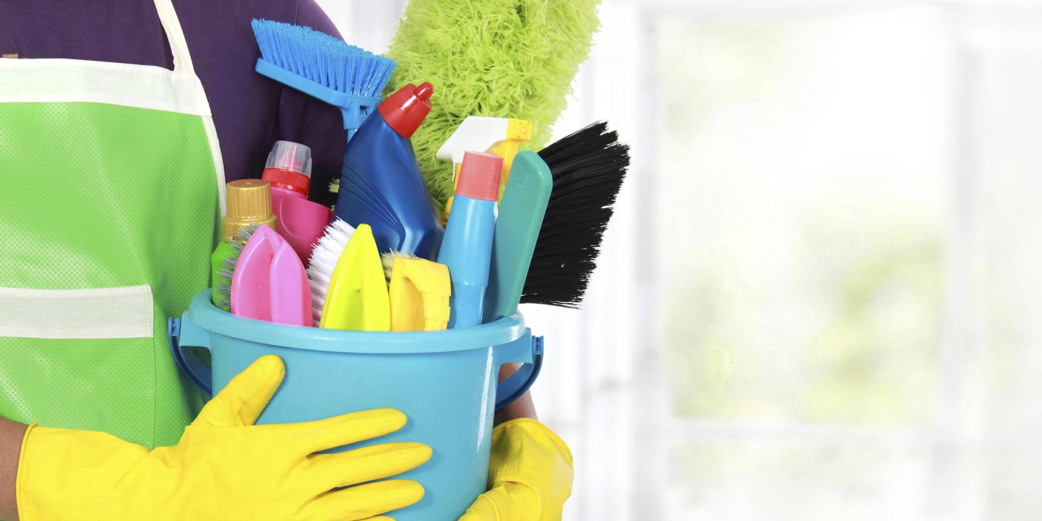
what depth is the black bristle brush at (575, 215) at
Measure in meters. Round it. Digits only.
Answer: 0.80
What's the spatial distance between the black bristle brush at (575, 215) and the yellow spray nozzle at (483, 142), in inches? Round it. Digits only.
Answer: 4
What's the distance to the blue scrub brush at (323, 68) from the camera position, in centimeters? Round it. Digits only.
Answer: 87
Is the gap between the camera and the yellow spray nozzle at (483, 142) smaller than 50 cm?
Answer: no
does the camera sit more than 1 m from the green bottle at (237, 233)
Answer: no
